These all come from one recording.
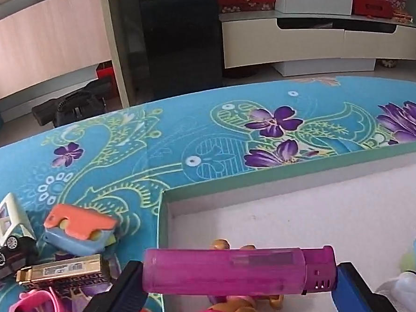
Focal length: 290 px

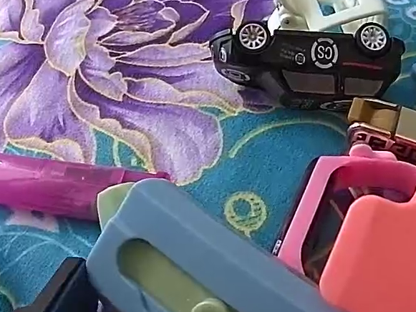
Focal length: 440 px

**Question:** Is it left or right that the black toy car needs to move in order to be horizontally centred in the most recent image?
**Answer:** Left

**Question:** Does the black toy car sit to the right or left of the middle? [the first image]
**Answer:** Left

